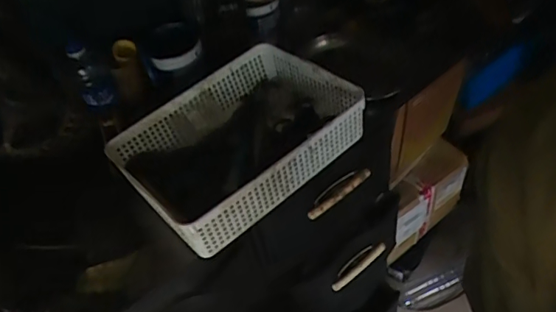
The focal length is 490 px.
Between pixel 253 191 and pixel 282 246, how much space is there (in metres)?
0.206

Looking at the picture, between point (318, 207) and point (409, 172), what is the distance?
427mm

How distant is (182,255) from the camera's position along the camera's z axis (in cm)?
70.4

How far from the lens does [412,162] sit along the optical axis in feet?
3.806

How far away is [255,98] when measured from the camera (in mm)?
887

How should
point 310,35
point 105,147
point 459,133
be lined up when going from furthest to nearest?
point 459,133 > point 310,35 > point 105,147

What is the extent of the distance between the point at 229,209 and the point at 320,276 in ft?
1.242

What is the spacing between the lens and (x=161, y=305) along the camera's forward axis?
2.236 feet

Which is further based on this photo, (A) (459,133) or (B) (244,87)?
(A) (459,133)

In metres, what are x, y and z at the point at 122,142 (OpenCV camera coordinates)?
(-0.239, -0.021, 0.763)

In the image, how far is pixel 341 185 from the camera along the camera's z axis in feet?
2.789

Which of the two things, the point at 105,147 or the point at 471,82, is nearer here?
the point at 105,147

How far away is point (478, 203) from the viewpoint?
1414 millimetres

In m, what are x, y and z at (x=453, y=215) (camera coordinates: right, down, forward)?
(0.507, 0.173, 1.427)

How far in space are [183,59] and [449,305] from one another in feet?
3.435

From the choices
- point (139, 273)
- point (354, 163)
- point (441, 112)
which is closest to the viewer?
point (139, 273)

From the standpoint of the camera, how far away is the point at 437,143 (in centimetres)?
119.0

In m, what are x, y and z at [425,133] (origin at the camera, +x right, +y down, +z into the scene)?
(0.333, -0.051, 1.121)

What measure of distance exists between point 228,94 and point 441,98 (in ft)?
1.615

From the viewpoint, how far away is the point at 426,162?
3.901 feet

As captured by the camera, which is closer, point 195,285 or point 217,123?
point 195,285

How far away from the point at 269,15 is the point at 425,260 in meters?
0.874

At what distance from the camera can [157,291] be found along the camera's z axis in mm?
658
